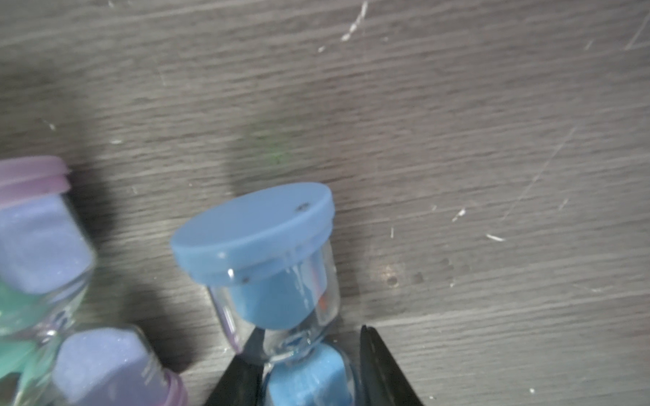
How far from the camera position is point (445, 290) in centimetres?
10.2

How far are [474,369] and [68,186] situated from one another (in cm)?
17.6

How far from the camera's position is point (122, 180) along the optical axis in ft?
0.288

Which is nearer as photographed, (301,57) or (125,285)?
(301,57)

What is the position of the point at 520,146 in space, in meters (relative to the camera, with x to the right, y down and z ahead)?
(0.068, -0.018, 0.086)

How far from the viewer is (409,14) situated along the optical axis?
0.245ft

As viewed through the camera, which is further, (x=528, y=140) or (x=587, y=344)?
(x=587, y=344)

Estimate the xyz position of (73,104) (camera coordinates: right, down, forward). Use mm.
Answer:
(-85, -31, 80)

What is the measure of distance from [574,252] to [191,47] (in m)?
0.156

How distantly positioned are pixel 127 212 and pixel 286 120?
69 millimetres

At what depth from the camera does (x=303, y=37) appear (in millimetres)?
76

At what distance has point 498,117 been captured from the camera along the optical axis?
0.083 meters

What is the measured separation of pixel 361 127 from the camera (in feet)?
0.275

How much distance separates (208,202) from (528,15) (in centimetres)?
12.0

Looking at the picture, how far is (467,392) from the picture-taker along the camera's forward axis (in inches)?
4.61

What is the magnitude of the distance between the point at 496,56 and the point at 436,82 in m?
0.019

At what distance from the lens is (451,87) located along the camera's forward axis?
81mm

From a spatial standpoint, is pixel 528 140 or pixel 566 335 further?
pixel 566 335

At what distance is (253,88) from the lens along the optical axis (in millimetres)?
80

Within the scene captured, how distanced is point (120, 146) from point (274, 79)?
5.9 centimetres

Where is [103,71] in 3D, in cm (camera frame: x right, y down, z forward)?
(-7.3, -4.0, 7.8)
